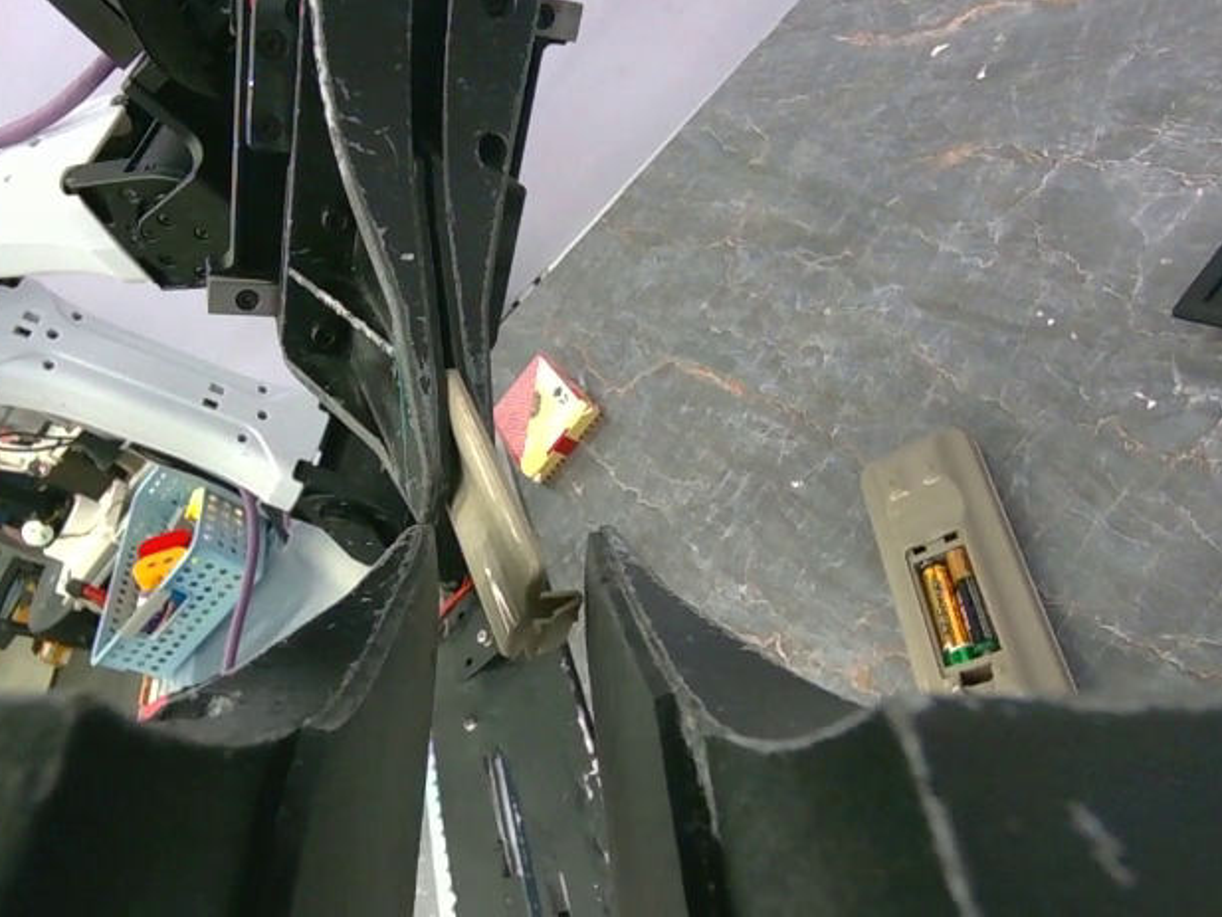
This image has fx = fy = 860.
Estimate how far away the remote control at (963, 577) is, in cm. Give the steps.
Real size: about 4.9 cm
Edges: (895, 604), (1021, 555)
Size in pixels = sqrt((1021 - 895)^2 + (604 - 555)^2) = 135 px
Depth = focal length * real size / size in pixels = 860 * 4.9 / 135 = 31.2 cm
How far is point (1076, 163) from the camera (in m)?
0.396
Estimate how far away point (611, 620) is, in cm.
10.1
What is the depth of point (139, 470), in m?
1.310
